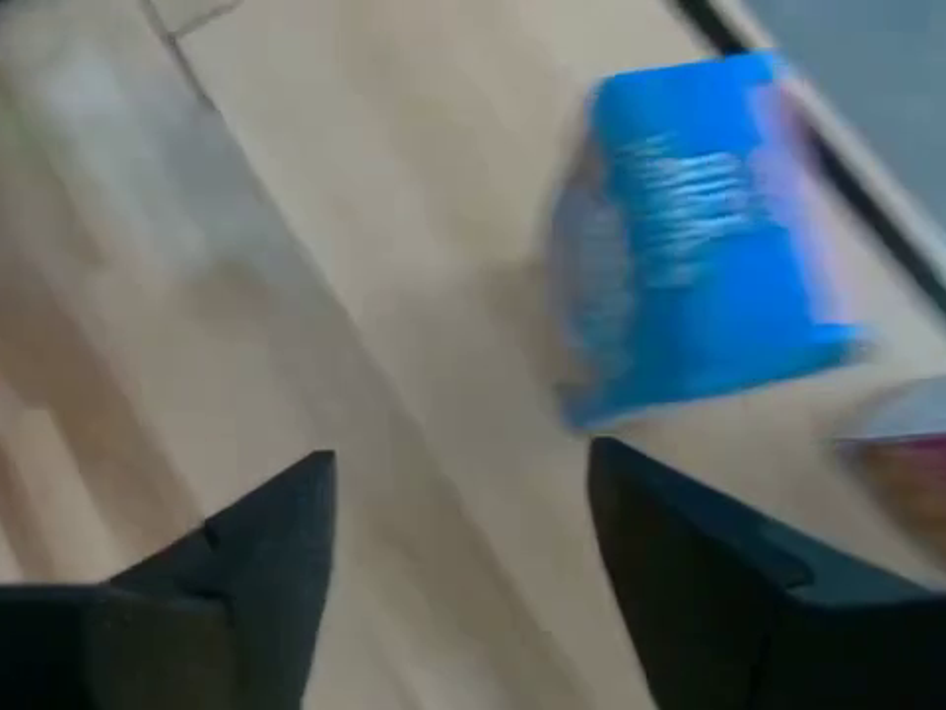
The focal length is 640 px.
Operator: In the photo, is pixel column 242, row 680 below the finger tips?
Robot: Yes.
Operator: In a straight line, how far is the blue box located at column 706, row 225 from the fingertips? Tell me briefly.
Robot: 6.4 centimetres away.
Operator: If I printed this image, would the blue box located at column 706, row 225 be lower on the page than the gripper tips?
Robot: No.
